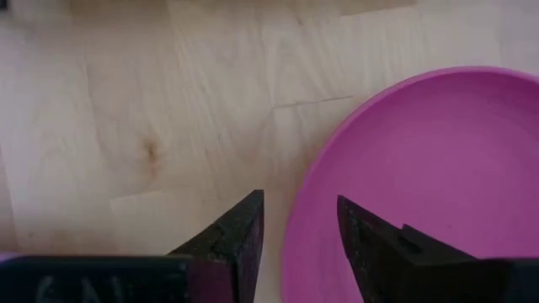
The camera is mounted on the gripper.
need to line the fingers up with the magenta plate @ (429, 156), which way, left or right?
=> right
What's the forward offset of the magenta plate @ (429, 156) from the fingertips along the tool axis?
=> 0.048 m
